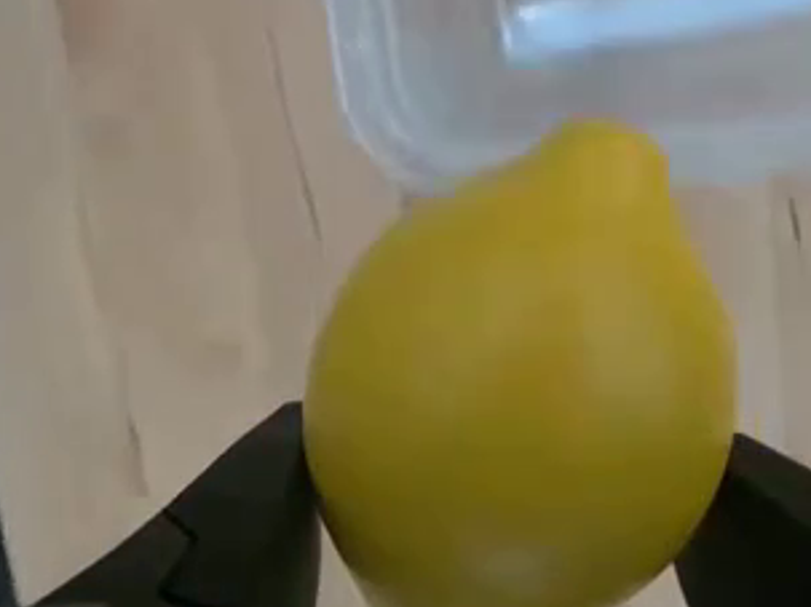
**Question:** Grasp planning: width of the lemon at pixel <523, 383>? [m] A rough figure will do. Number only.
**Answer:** 0.04

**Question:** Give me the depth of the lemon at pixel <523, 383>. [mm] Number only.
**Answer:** 79

